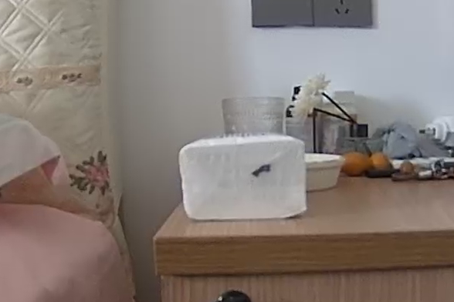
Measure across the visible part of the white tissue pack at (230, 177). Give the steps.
Real size ~ 8.7 cm
Opposite edges: (182, 179), (305, 175)
Size in the image = sqrt((305 - 182)**2 + (179 - 175)**2) = 123 px
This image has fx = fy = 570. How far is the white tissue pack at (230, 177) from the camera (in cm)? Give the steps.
Distance from the camera = focal length * real size / size in the image = 570 * 8.7 / 123 = 40.3 cm
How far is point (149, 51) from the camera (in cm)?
76.4
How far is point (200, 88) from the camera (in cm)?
77.7
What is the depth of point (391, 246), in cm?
36.4
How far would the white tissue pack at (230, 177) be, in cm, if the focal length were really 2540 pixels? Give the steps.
Distance from the camera = focal length * real size / size in the image = 2540 * 8.7 / 123 = 179.7 cm
